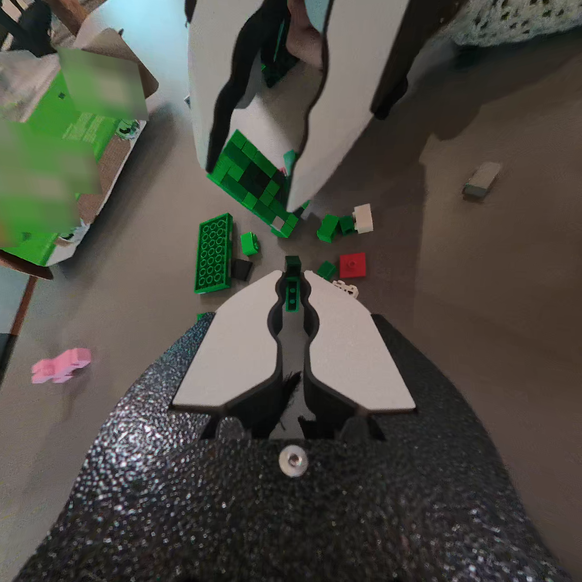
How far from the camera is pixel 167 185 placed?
0.259m

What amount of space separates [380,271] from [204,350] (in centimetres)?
11.6

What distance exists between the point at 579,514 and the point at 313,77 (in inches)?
12.75

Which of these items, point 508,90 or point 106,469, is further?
point 508,90

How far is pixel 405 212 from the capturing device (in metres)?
0.157

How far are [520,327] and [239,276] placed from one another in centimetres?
16.9

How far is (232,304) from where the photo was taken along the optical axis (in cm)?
10.0

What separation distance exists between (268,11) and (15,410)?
388 mm

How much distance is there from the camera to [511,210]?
135 millimetres

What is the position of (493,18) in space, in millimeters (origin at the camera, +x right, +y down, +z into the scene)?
(121, -163, 146)

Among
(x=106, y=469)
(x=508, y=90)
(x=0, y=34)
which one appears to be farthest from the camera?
(x=0, y=34)

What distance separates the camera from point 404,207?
158 millimetres

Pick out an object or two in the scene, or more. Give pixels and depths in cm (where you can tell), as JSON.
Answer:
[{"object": "grey brick", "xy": [482, 182], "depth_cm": 13.7}, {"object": "green studded plate", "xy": [214, 253], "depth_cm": 19.8}, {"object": "green box", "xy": [78, 135]}, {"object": "white brick", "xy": [363, 219], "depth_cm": 15.7}, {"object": "red tile", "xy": [352, 265], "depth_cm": 15.7}]

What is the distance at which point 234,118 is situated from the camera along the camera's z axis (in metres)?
0.249

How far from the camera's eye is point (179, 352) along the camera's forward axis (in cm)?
7.8

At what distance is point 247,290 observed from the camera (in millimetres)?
108

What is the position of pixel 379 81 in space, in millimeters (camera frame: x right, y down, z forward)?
(35, -84, 98)

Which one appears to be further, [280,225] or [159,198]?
[159,198]
